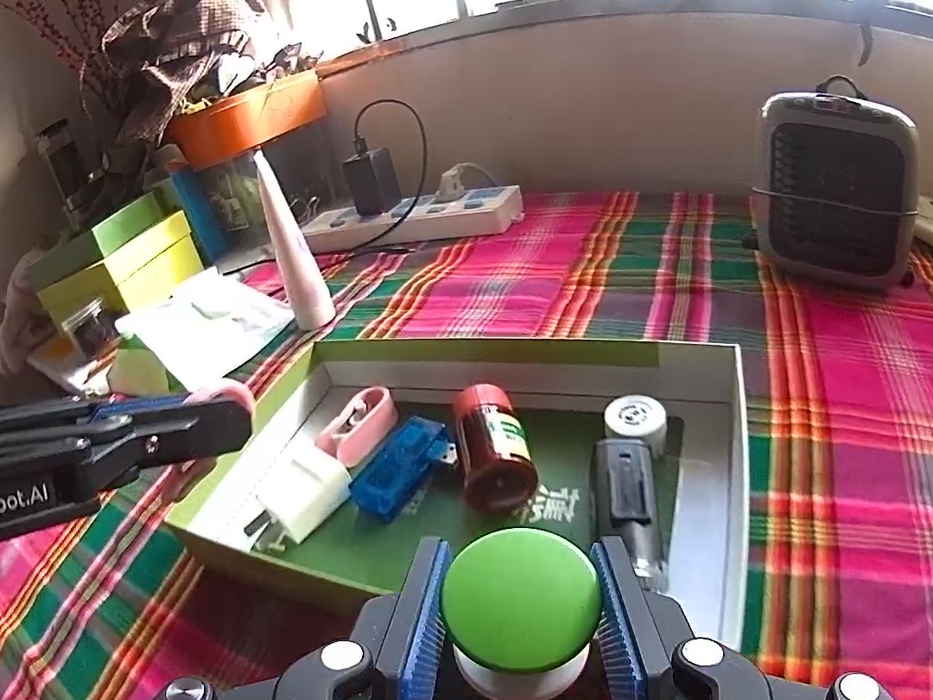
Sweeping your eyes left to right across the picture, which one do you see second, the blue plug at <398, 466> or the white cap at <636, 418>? The white cap.
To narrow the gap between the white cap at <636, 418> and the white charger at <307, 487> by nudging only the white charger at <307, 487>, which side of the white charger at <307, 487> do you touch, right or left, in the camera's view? Left.
